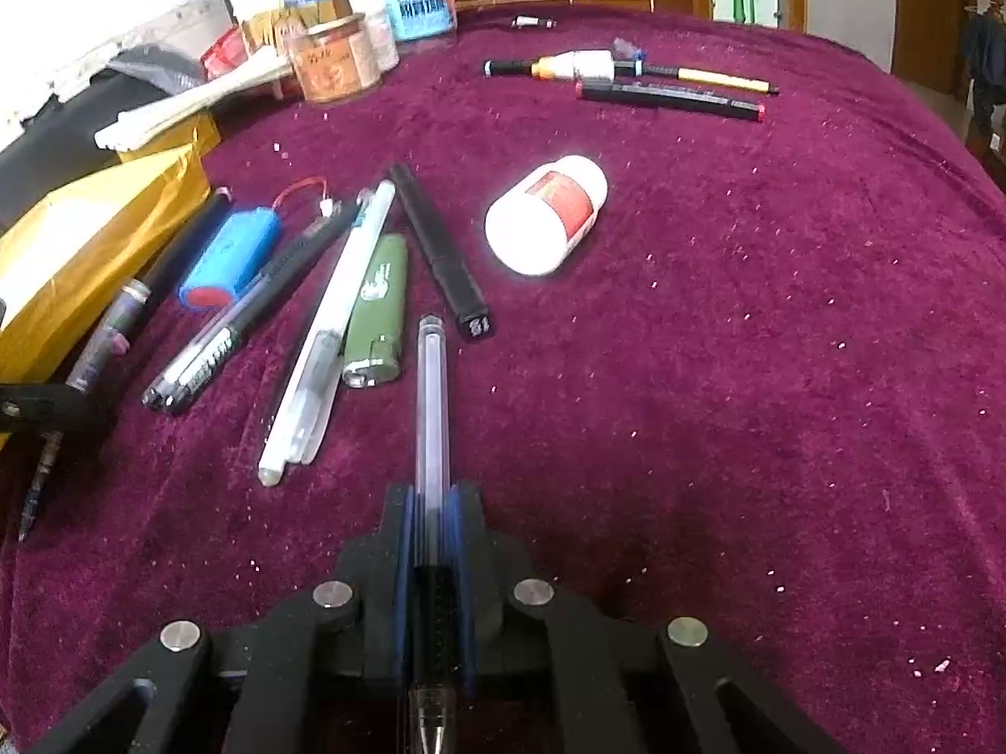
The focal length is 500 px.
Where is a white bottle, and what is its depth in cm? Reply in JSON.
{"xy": [548, 214], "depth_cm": 17.6}
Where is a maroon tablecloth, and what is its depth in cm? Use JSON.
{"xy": [757, 347], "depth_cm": 14.9}
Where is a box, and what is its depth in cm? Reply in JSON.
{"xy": [56, 275], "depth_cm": 20.9}
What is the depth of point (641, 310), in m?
0.172
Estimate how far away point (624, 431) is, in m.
0.141
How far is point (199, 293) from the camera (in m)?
0.223
